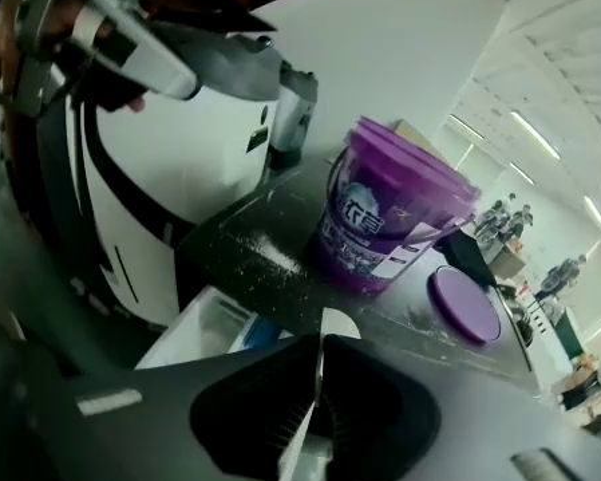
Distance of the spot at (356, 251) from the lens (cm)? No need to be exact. 21 centimetres
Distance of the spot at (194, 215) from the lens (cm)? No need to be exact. 43 centimetres
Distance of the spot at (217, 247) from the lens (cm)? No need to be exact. 21 centimetres
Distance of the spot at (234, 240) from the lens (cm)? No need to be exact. 23 centimetres
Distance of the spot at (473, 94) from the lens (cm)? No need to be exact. 236 centimetres
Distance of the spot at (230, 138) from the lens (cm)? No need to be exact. 39 centimetres
